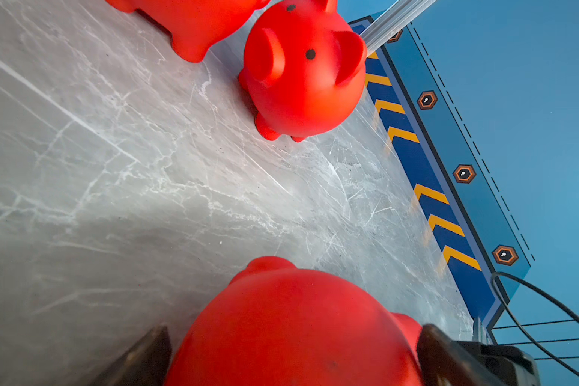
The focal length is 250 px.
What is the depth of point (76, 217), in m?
0.104
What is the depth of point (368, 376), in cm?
6.9
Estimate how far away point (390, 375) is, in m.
0.071
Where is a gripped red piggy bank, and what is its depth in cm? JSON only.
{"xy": [301, 76], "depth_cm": 17.9}
